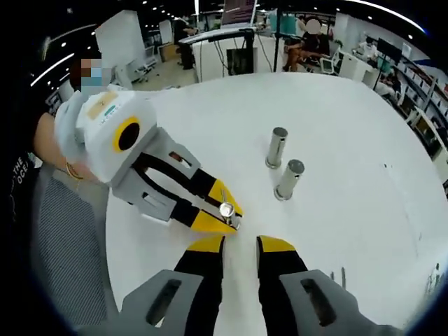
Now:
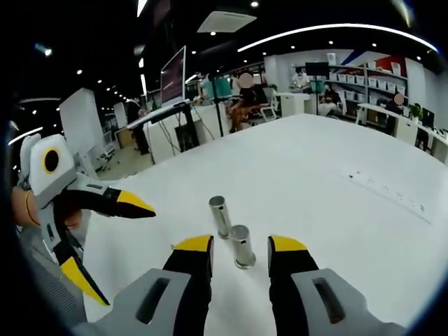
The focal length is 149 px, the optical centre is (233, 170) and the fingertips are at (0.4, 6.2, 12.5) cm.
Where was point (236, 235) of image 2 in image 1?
[293, 168]
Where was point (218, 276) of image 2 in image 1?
[251, 201]
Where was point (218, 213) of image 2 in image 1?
[275, 143]
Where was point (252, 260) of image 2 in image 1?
[289, 195]
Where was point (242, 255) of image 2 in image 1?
[286, 187]
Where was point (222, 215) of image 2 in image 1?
[278, 146]
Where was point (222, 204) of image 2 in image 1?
[285, 136]
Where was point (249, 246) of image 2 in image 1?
[296, 182]
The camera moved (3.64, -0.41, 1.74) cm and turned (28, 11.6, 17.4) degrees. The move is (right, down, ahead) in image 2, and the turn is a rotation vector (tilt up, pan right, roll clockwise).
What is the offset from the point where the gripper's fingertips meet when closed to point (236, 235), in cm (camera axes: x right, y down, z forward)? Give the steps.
Match in image 1: (293, 168)
Lens distortion: small
With the camera's turn undone = (293, 168) rotated by (-28, -11.6, -17.4) degrees = (272, 228)
Shift in x = 272 - 236 = 36 px
Pixels from centre = 272 - 233 = 39 px
Depth = (focal length * move right - pixels from centre * move ahead) / shift = (149 * 3.64 - 39 * 1.74) / 36 = (542.36 - 67.86) / 36 = 474.5 / 36 = 13.2 cm
Right of the camera ~ 0.3 cm
Down from the camera ~ 6.1 cm
Offset = (right, down, depth) - fingertips = (0.3, 6.1, 13.2) - (0.4, 6.2, 12.5) = (-0.1, -0.1, 0.7) cm
Would the fingertips close on that exact spot? maybe
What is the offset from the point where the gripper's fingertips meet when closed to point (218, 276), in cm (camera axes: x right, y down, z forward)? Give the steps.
Match in image 1: (251, 201)
Lens distortion: too large to triangulate
Estimated depth ~ 14.3 cm
Right of the camera ~ -1.8 cm
Down from the camera ~ 12.5 cm
Offset = (right, down, depth) - fingertips = (-1.8, 12.5, 14.3) - (0.4, 6.2, 12.5) = (-2.2, 6.3, 1.8) cm
Would the fingertips close on that exact spot? no
